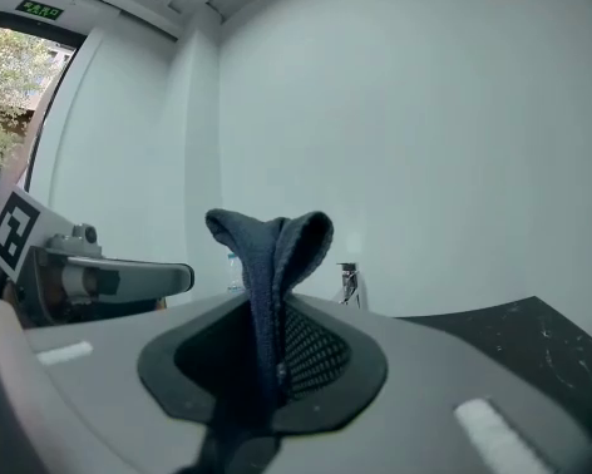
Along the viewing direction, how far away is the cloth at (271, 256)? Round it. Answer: 4 inches
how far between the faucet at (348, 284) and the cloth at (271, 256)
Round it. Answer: 17 inches
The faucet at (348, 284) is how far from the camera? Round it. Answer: 19 inches
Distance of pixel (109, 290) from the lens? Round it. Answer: 4 inches
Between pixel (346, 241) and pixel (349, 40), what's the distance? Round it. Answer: 30 inches
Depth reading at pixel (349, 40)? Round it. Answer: 19 inches
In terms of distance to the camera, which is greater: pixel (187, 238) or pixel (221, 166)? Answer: Pixel (221, 166)
